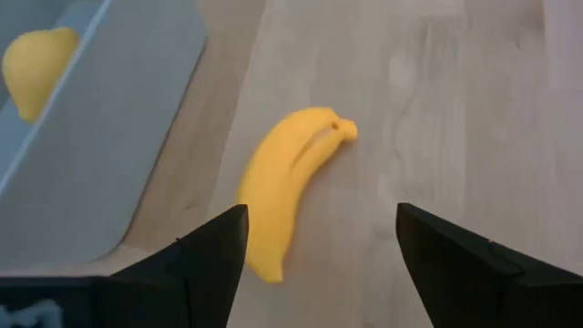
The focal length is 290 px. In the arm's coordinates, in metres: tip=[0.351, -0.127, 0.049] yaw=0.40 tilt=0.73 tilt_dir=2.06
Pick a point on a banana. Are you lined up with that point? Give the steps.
Banana: at (302, 141)
Going straight down, the gripper lands at: (320, 236)
Error right in the picture ~ -0.008 m
Error up in the picture ~ 0.048 m
Picture right, in the arm's axes = (cos(yaw), sin(yaw)) = (cos(0.40), sin(0.40)) = (0.921, 0.389)
Picture up, in the arm's axes = (-sin(yaw), cos(yaw)) = (-0.389, 0.921)
Move = error right * picture right + error up * picture up = -0.008 * (0.921, 0.389) + 0.048 * (-0.389, 0.921) = (-0.026, 0.041) m
New position = tip + move = (0.351, -0.127) + (-0.026, 0.041) = (0.325, -0.086) m
Distance to move = sqrt((-0.026)**2 + 0.041**2) = 0.049 m
Lined up (within 0.02 m)? 0.049 >= 0.02, so no
